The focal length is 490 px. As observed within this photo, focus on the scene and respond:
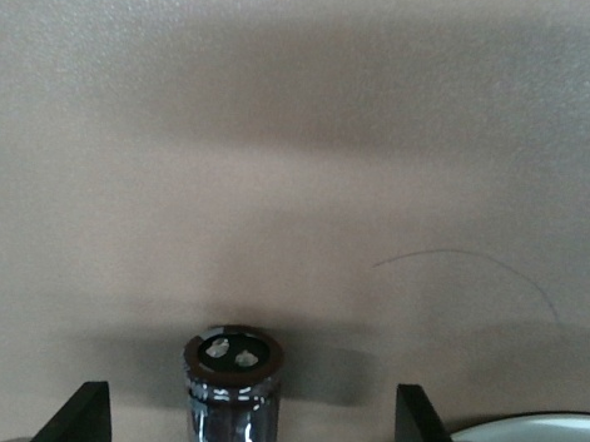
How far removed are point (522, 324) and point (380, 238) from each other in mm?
55

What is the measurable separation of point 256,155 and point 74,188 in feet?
0.178

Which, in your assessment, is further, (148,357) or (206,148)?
(148,357)

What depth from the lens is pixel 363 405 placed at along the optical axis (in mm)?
164

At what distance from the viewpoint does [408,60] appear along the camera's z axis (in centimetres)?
12.9

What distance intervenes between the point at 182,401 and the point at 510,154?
0.130 meters

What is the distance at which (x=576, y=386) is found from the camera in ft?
0.527

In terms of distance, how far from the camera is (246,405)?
13.1 centimetres

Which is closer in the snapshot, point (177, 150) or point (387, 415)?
point (177, 150)

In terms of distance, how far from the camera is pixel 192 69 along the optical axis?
130mm

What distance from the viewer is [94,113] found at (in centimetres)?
13.3

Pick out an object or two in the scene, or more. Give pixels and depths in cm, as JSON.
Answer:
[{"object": "capacitor", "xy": [234, 422], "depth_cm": 13.1}]

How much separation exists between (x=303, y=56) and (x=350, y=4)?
17 millimetres

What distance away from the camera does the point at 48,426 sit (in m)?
0.120

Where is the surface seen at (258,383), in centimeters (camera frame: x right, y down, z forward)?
(-1.0, 4.4, 13.1)

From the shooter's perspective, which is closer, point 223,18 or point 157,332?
point 223,18

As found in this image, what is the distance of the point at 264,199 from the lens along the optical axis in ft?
0.464

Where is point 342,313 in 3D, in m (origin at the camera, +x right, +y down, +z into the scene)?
(0.015, 0.029, 0.153)
